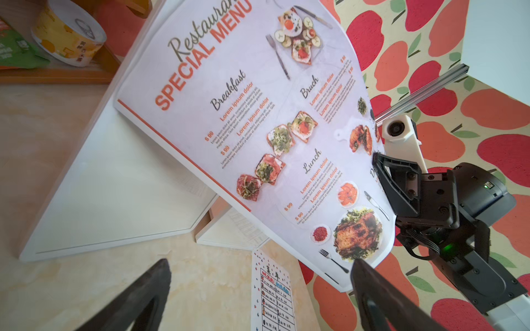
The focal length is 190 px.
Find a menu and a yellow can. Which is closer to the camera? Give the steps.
Menu: at (243, 84), depth ≈ 15.3 cm
Yellow can: at (67, 31), depth ≈ 28.8 cm
Compare the depths: 15.3 < 28.8
Closer: menu
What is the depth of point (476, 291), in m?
0.221
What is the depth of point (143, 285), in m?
0.074
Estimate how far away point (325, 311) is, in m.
0.701
